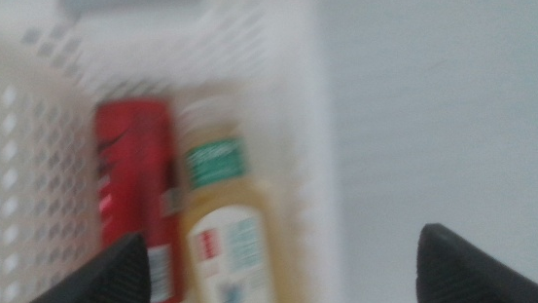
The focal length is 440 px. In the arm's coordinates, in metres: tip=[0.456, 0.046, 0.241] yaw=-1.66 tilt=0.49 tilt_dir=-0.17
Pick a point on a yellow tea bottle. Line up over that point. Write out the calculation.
Yellow tea bottle: at (228, 236)
Where the gripper would land: (267, 231)
Error right in the image ≈ -0.024 m
Error up in the image ≈ -0.002 m
Image right, in the arm's axes = (cos(yaw), sin(yaw)) = (cos(-1.66), sin(-1.66)) = (-0.089, -0.996)
Image up, in the arm's axes = (-sin(yaw), cos(yaw)) = (0.996, -0.089)
Move = error right · image right + error up · image up = -0.024 · (-0.089, -0.996) + (-0.002) · (0.996, -0.089) = (0.000, 0.024) m
Target = tip + move = (0.456, 0.046) + (0.000, 0.024) = (0.456, 0.070) m
Distance to move = √(0.000² + 0.024²) = 0.024 m
Lined up to begin with (within 0.02 m)? 0.024 ≥ 0.02, so no
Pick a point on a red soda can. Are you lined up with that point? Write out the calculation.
Red soda can: at (135, 197)
Where the gripper would land: (267, 231)
Error right in the image ≈ -0.080 m
Error up in the image ≈ 0.023 m
Image right, in the arm's axes = (cos(yaw), sin(yaw)) = (cos(-1.66), sin(-1.66)) = (-0.089, -0.996)
Image up, in the arm's axes = (-sin(yaw), cos(yaw)) = (0.996, -0.089)
Move = error right · image right + error up · image up = -0.080 · (-0.089, -0.996) + 0.023 · (0.996, -0.089) = (0.030, 0.078) m
Target = tip + move = (0.456, 0.046) + (0.030, 0.078) = (0.486, 0.124) m
Distance to move = √(0.030² + 0.078²) = 0.084 m
Lined up (within 0.02 m)? 0.084 ≥ 0.02, so no
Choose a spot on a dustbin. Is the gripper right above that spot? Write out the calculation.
Dustbin: at (15, 168)
Where the gripper would land: (267, 231)
Error right in the image ≈ -0.143 m
Error up in the image ≈ 0.041 m
Image right, in the arm's axes = (cos(yaw), sin(yaw)) = (cos(-1.66), sin(-1.66)) = (-0.089, -0.996)
Image up, in the arm's axes = (-sin(yaw), cos(yaw)) = (0.996, -0.089)
Move = error right · image right + error up · image up = -0.143 · (-0.089, -0.996) + 0.041 · (0.996, -0.089) = (0.054, 0.139) m
Target = tip + move = (0.456, 0.046) + (0.054, 0.139) = (0.510, 0.185) m
Distance to move = √(0.054² + 0.139²) = 0.149 m
Lined up (within 0.02 m)? 0.149 ≥ 0.02, so no
